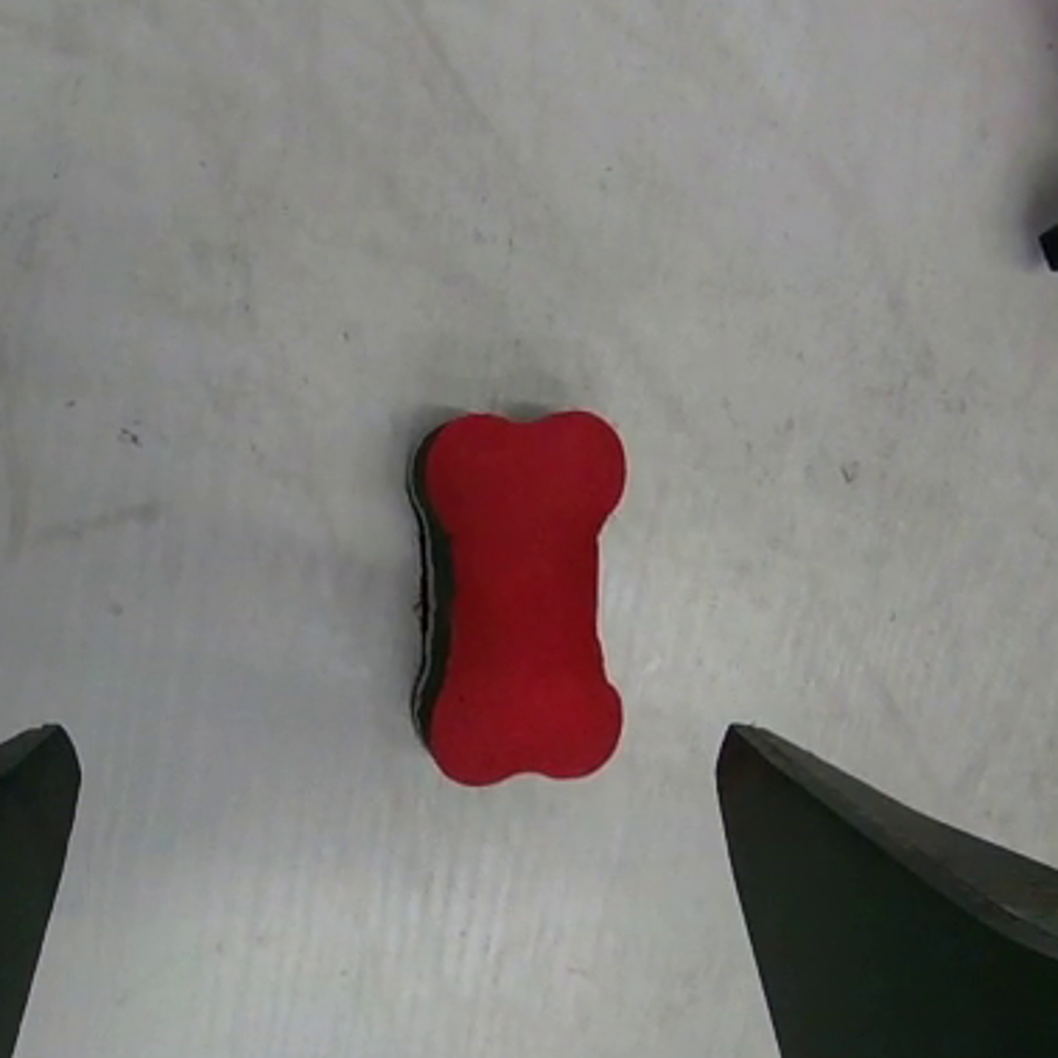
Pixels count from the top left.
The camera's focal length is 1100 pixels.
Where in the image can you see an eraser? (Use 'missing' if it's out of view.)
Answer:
516,600
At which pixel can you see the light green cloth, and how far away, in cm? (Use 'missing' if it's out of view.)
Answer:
missing
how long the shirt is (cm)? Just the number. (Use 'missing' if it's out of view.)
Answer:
missing
